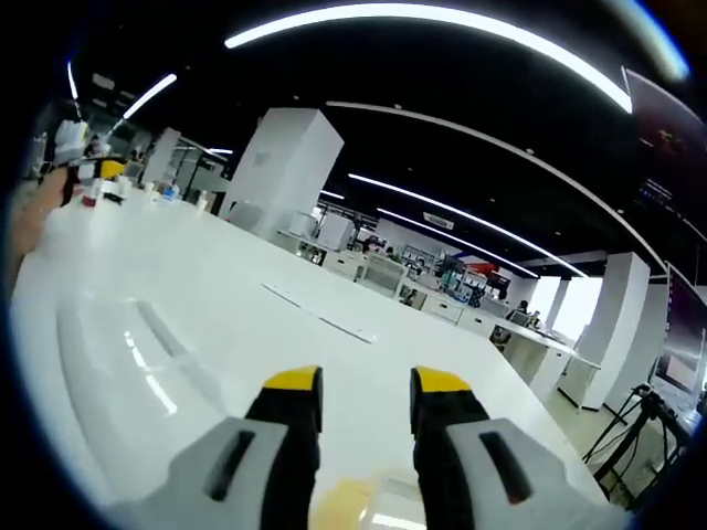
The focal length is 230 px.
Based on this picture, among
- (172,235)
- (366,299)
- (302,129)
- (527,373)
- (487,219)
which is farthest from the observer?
(487,219)

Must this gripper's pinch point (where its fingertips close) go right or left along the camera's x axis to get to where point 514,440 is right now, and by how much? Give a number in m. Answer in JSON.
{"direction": "right", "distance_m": 0.032}

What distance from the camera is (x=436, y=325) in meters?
0.882

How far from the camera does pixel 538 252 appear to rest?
13.523ft

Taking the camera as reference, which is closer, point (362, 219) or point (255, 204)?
point (255, 204)

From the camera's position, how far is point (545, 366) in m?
1.872

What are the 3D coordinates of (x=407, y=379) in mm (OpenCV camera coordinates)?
(66, 186, 353)

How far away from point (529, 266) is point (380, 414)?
546.9 cm

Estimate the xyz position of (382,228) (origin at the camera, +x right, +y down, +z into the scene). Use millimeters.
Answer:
(326, -835, 4846)

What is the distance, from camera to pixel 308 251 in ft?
12.530

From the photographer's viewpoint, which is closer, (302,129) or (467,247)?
(302,129)

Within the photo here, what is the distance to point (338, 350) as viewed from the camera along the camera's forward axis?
36.8 cm

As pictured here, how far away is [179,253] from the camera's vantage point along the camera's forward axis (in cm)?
43.7

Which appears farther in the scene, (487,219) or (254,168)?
(487,219)

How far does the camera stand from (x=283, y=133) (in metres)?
2.892

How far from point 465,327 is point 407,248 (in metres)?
2.763

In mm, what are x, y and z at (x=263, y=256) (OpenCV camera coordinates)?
(-403, -43, 840)

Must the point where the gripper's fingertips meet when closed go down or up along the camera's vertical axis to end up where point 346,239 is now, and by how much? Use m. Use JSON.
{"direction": "up", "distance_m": 0.398}

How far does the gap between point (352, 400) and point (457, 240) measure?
4659 millimetres

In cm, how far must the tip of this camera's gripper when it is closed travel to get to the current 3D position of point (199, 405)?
16.6

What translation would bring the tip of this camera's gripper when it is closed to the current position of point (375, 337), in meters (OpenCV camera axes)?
(0.006, 0.099, 0.373)

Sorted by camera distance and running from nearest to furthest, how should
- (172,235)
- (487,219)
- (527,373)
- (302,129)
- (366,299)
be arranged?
(172,235) → (366,299) → (527,373) → (302,129) → (487,219)

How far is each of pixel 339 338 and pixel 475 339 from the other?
27.26 inches

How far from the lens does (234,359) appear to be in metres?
0.223

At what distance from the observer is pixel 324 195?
200.90 inches

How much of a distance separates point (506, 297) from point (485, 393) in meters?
4.920

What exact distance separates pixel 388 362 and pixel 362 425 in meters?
0.192
